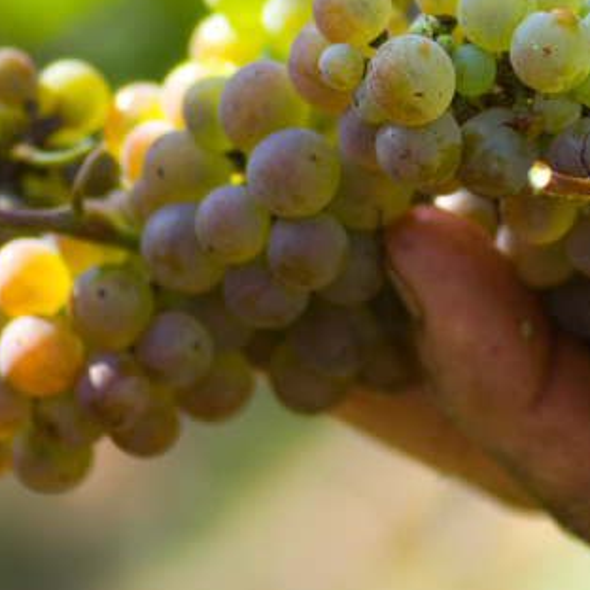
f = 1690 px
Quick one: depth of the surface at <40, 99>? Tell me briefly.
Along the camera's viewing axis, the surface at <40, 99> is 0.278 m out.
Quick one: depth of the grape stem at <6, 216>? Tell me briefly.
Along the camera's viewing axis, the grape stem at <6, 216> is 0.249 m out.
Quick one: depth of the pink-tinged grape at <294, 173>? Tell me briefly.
Along the camera's viewing axis, the pink-tinged grape at <294, 173> is 0.236 m out.
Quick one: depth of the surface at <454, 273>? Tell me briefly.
Along the camera's viewing axis, the surface at <454, 273> is 0.255 m out.
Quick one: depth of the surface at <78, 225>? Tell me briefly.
Along the camera's viewing axis, the surface at <78, 225> is 0.250 m out.
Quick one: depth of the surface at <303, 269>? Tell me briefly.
Along the camera's viewing axis, the surface at <303, 269> is 0.241 m out.
